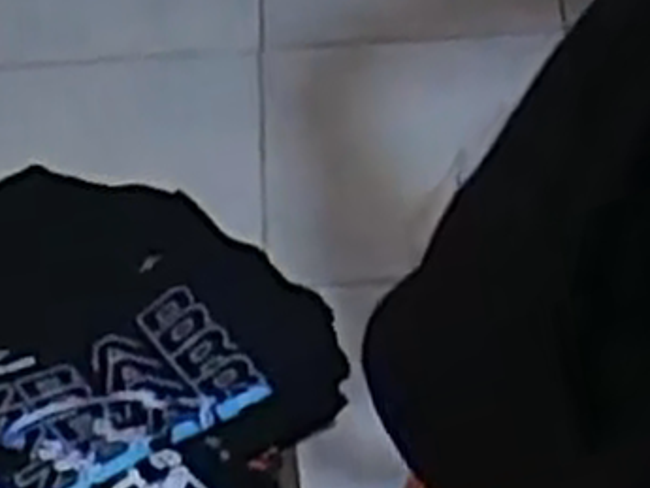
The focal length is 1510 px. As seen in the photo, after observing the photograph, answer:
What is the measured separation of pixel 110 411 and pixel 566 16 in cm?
101.3

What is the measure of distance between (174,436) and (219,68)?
95.9 centimetres

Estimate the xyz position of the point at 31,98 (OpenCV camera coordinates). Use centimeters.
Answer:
(-35.3, -17.4, 183.0)

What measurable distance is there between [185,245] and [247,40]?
0.872 metres

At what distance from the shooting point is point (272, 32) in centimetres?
175.0

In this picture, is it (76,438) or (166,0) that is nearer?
(76,438)

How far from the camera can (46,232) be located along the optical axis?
40.23 inches

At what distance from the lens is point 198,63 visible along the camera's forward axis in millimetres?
1840

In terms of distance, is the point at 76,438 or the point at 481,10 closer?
the point at 76,438

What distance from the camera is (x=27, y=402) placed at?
0.941m

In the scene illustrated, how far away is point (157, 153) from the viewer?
183.5 cm

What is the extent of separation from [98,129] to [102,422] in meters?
0.946

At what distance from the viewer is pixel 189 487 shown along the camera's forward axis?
0.922 meters

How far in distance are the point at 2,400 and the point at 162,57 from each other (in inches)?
37.60

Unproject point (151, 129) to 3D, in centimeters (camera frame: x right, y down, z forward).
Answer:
(-20.9, -13.8, 183.2)

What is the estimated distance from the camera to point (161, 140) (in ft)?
6.018

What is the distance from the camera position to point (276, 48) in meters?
1.731

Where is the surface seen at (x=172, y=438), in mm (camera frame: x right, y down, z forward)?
(-95, 121, 936)

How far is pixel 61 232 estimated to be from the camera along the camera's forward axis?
1023 mm

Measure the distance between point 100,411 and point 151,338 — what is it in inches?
2.67
